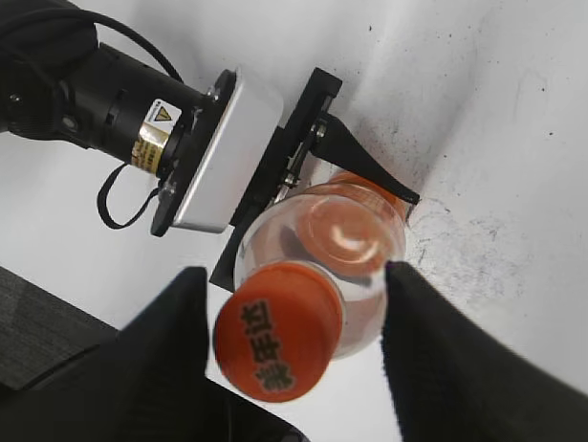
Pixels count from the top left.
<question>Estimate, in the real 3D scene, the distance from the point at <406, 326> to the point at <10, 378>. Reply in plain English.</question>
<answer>The real-world distance between the point at <406, 326> and the point at <10, 378> is approximately 1.654 m.</answer>
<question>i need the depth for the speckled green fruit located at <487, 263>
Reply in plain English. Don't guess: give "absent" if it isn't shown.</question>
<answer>absent</answer>
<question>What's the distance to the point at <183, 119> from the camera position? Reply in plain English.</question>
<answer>The camera sees the point at <183, 119> at a depth of 0.236 m.</answer>
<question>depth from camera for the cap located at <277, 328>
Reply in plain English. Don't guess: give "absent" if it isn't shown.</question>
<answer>Relative to the camera, the cap located at <277, 328> sits at a depth of 0.099 m.</answer>
